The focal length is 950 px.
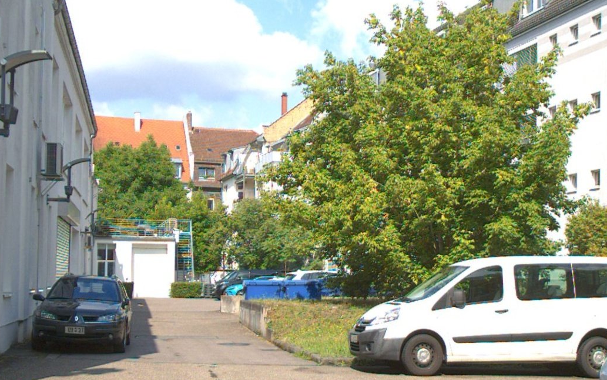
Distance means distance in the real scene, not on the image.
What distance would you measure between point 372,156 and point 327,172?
4212 millimetres

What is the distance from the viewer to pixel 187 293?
2533 inches

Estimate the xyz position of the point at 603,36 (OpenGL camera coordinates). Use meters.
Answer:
(12.28, 5.98, -39.41)

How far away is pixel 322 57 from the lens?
26.8m

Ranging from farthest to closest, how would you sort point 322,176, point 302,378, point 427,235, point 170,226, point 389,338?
1. point 170,226
2. point 322,176
3. point 427,235
4. point 389,338
5. point 302,378

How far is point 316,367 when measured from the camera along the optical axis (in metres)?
16.0

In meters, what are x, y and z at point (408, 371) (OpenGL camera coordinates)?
(1.70, -2.79, -15.22)

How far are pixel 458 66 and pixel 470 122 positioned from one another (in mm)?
1679

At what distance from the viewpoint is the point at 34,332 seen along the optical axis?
20.0 metres

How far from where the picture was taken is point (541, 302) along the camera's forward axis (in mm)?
15965

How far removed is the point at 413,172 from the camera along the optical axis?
26.5m

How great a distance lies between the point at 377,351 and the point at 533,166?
939 centimetres

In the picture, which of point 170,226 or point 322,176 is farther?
point 170,226

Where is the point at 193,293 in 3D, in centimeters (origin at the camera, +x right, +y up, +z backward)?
(-751, -673, -6432)

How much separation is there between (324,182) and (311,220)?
1362mm

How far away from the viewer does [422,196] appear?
23434mm

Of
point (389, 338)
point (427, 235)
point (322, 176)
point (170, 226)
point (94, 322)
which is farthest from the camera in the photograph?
point (170, 226)

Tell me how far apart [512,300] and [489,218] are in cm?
811

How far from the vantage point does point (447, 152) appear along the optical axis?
23488 mm

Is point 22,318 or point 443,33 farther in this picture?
point 443,33

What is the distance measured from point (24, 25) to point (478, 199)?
11204 mm

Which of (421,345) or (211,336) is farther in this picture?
(211,336)

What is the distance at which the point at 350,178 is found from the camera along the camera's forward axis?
2362cm
